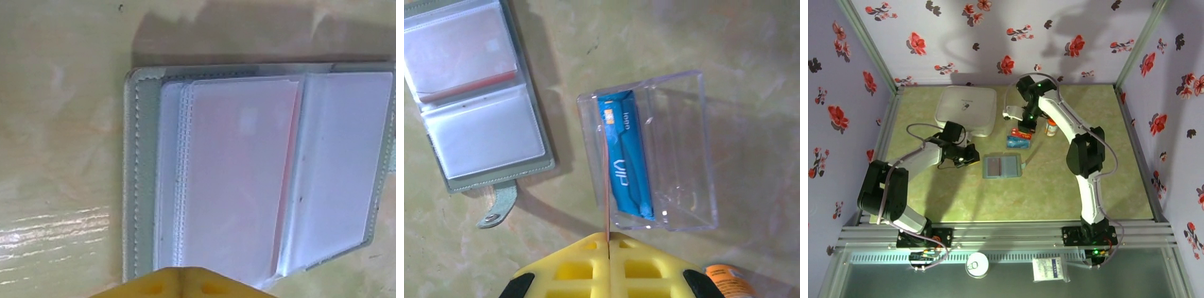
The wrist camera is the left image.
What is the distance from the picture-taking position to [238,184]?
16.2 centimetres

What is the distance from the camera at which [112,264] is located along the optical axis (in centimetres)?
15.1

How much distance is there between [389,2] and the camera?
20.5 centimetres

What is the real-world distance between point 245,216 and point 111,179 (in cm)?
5.9

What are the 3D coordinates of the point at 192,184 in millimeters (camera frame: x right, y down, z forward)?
(-2, 12, 148)

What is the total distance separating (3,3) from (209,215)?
9.9cm

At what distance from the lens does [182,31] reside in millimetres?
141

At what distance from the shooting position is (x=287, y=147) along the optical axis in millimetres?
173

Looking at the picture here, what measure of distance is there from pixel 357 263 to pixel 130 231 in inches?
6.63

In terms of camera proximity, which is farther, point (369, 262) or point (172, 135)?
point (369, 262)

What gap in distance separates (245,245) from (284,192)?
2.8cm

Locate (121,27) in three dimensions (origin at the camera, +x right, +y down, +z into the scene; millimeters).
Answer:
(-24, -38, 127)

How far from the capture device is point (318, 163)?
191mm

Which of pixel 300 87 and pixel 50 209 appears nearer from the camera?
pixel 50 209

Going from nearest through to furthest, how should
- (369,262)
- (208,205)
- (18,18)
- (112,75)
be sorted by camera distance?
(18,18)
(112,75)
(208,205)
(369,262)

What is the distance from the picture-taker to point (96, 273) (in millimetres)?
148

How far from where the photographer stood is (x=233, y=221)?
0.17 m

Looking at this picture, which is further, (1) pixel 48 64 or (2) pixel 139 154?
(2) pixel 139 154

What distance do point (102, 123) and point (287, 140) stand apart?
7.8cm

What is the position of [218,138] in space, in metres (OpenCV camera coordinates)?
(0.007, -0.004, 0.149)

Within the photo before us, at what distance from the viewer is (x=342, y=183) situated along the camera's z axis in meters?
0.21

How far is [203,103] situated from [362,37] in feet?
0.34

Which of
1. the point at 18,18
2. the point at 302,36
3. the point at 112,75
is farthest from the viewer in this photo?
the point at 302,36
